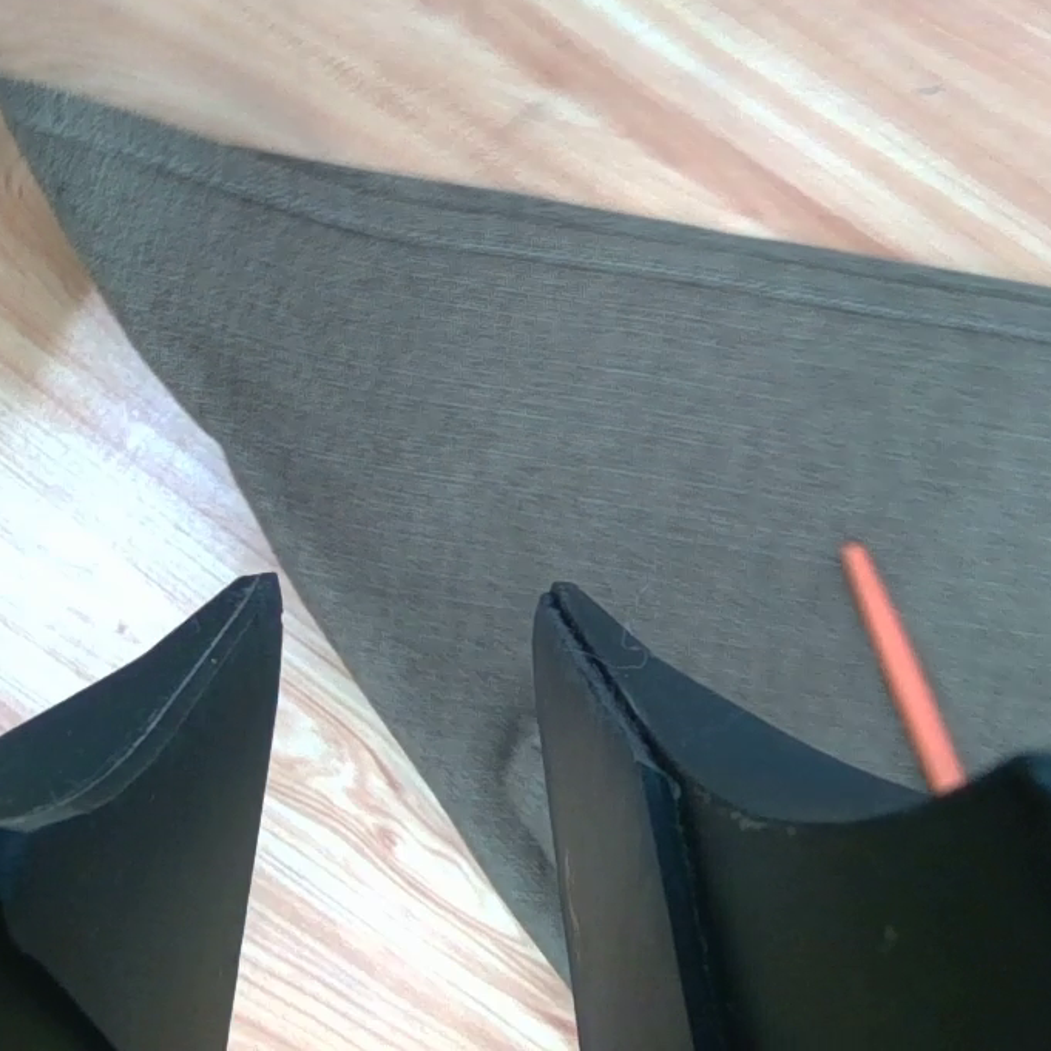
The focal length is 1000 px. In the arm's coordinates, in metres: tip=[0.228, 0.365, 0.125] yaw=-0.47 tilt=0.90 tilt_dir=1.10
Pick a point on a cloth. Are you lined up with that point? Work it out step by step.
Cloth: at (525, 392)
Going straight down, the gripper lands at: (410, 566)
Error right in the image ≈ 0.030 m
Error up in the image ≈ 0.044 m
Image right, in the arm's axes = (cos(yaw), sin(yaw)) = (cos(-0.47), sin(-0.47)) = (0.892, -0.453)
Image up, in the arm's axes = (-sin(yaw), cos(yaw)) = (0.453, 0.892)
Move = error right · image right + error up · image up = 0.030 · (0.892, -0.453) + 0.044 · (0.453, 0.892) = (0.047, 0.026) m
New position = tip + move = (0.228, 0.365) + (0.047, 0.026) = (0.275, 0.391) m
Length of the move = √(0.047² + 0.026²) = 0.054 m
Lined up (within 0.02 m)? 0.054 ≥ 0.02, so no
